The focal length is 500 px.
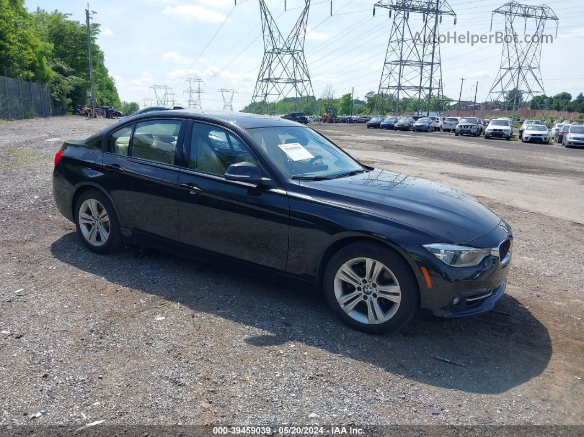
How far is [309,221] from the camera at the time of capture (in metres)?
4.11

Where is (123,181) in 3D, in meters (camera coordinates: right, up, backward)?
(-1.77, 0.39, -5.21)

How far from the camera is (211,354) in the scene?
359cm

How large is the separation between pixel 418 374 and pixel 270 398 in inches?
42.3

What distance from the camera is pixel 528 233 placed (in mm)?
7375

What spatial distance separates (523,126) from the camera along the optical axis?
40562 mm

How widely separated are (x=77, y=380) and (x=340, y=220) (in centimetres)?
219

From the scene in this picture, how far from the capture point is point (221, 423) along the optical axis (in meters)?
2.85

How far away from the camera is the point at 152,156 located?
5148 mm

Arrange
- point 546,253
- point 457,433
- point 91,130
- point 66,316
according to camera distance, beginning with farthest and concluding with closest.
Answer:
point 91,130, point 546,253, point 66,316, point 457,433

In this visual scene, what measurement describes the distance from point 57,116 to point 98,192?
173ft

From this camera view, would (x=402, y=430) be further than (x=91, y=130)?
No

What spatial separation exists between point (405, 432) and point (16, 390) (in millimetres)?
2375

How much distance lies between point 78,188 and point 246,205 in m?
2.33

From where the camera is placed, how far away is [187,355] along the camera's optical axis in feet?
11.7

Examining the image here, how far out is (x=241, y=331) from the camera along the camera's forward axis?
3.95 metres

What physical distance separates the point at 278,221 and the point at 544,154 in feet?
81.3

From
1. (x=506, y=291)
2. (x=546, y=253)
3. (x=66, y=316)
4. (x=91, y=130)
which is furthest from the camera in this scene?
(x=91, y=130)

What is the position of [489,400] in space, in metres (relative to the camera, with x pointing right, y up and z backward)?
(1.26, -1.17, -3.17)

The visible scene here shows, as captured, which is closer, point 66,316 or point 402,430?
point 402,430

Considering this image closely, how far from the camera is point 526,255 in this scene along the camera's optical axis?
6281mm

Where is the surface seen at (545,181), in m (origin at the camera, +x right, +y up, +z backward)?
(7.08, 1.05, -13.86)

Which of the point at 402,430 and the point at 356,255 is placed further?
the point at 356,255
